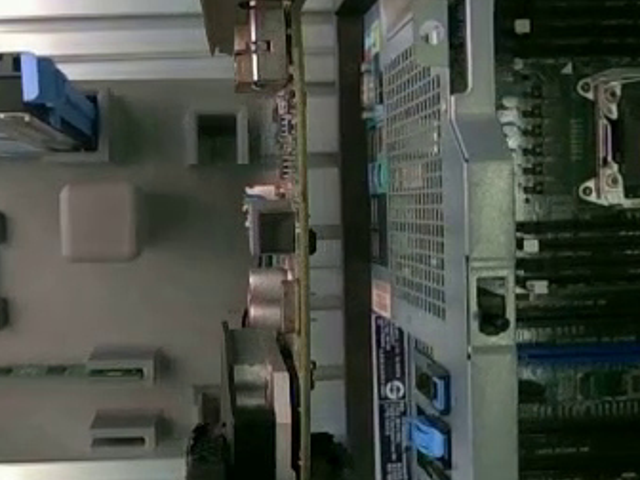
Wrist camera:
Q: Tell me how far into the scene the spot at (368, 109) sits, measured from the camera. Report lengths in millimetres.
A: 396 millimetres.
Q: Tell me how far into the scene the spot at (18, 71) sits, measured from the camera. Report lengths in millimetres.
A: 250 millimetres.
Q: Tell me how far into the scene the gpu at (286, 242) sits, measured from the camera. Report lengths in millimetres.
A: 149 millimetres.
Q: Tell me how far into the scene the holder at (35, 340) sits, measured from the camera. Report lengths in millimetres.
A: 399 millimetres.
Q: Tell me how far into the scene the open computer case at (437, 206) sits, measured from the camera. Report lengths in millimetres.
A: 294 millimetres.
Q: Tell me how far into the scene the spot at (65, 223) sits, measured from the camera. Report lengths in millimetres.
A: 264 millimetres.
